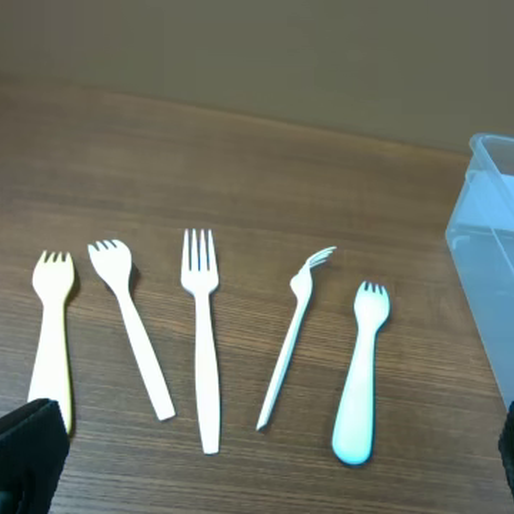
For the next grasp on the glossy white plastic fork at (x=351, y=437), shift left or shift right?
Easy: right.
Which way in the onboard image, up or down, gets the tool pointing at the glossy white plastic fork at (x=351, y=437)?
I'd say down.
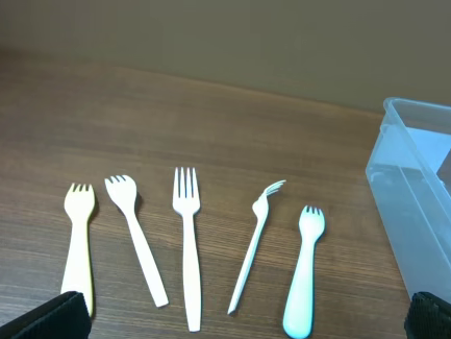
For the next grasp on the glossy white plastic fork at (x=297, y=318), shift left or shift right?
Easy: right.
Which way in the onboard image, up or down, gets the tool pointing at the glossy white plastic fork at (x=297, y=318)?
I'd say down.
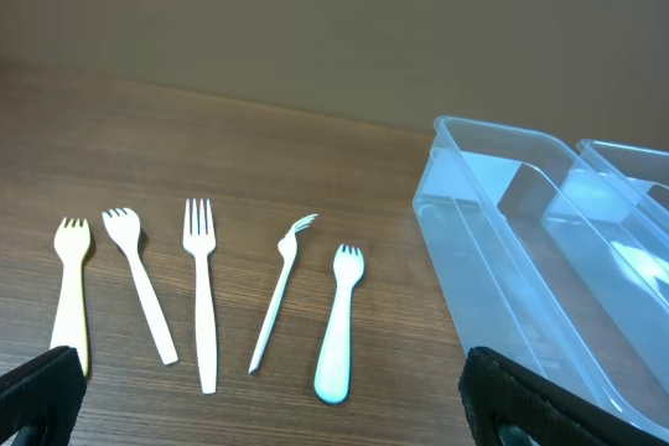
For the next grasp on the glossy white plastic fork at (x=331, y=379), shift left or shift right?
Easy: right.
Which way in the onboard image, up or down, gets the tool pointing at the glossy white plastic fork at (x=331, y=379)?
I'd say down.
